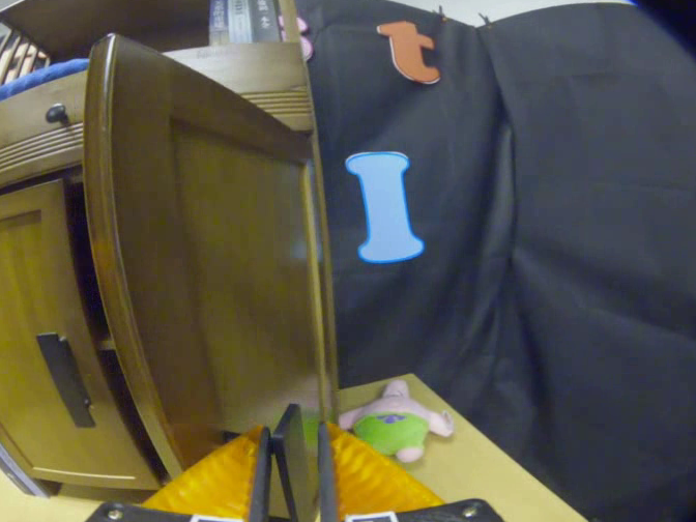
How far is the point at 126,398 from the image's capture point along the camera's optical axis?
0.318 metres

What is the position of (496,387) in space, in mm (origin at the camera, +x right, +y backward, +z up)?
(567, -1049, -502)

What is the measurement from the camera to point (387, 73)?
30.95 inches

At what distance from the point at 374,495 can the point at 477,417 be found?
1.259 meters

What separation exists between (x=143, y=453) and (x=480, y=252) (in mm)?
967

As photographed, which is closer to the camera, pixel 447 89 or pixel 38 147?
pixel 38 147

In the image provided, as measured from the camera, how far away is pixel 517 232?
3.095 feet

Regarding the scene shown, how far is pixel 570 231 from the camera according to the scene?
2.503ft

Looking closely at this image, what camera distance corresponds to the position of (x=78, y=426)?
244mm

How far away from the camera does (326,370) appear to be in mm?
387

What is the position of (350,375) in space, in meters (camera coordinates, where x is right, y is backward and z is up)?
(0.015, -0.874, -0.360)

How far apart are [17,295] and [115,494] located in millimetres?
502

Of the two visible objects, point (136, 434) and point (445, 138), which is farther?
point (445, 138)

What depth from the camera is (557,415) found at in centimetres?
79.7

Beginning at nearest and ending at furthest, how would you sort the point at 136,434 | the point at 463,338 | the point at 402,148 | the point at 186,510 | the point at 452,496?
the point at 186,510 → the point at 136,434 → the point at 452,496 → the point at 402,148 → the point at 463,338

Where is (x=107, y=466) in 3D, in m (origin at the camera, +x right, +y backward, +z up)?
(-0.341, -0.296, -0.341)

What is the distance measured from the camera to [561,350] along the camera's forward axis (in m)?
0.800

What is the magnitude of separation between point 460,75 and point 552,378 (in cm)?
108.3

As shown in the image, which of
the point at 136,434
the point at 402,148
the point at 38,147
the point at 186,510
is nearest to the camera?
the point at 186,510

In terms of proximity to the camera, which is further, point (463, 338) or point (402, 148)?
point (463, 338)

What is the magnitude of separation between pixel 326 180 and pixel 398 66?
1.514 ft

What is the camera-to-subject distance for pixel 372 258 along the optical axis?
834mm

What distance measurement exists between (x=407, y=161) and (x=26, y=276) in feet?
2.758
